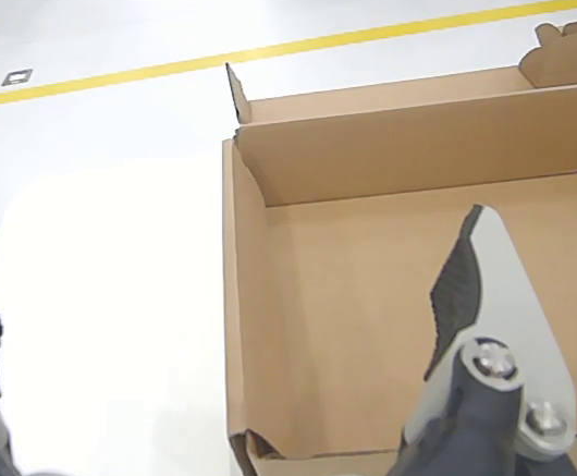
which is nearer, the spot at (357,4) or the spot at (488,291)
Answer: The spot at (488,291), I think.
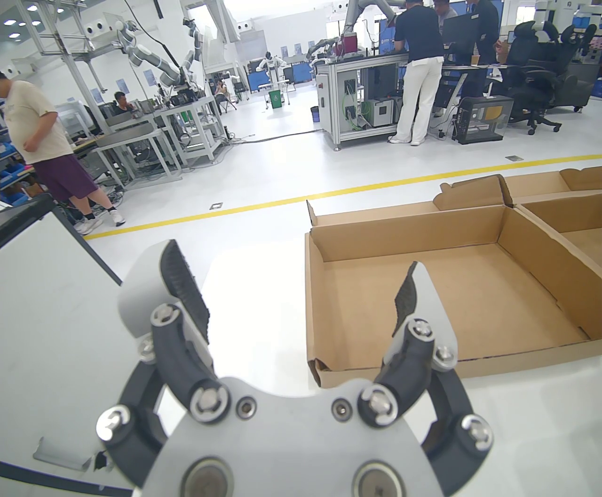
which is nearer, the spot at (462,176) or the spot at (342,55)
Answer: The spot at (462,176), I think.
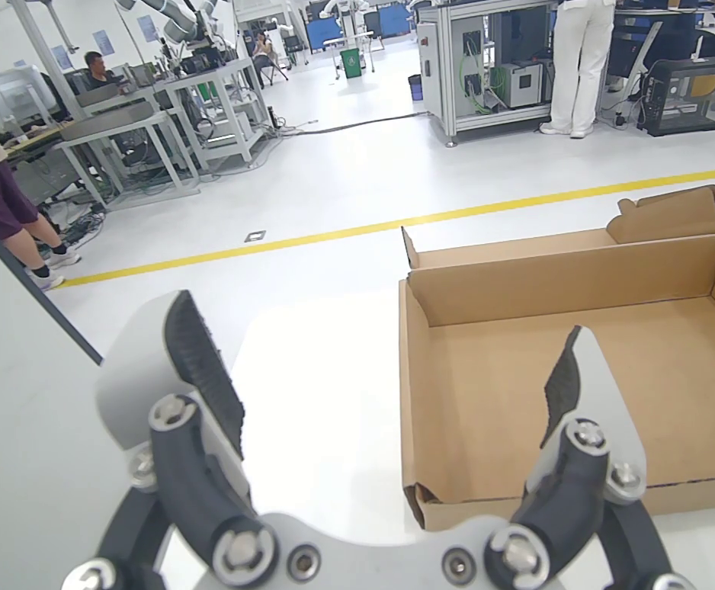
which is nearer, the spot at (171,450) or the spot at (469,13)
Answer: The spot at (171,450), I think.
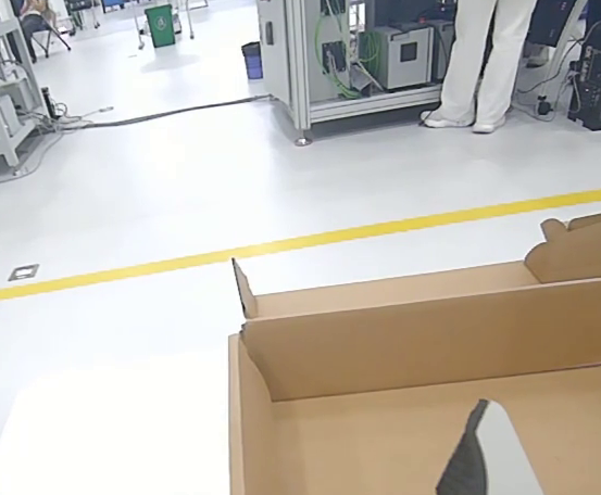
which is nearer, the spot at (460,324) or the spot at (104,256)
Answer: The spot at (460,324), I think.
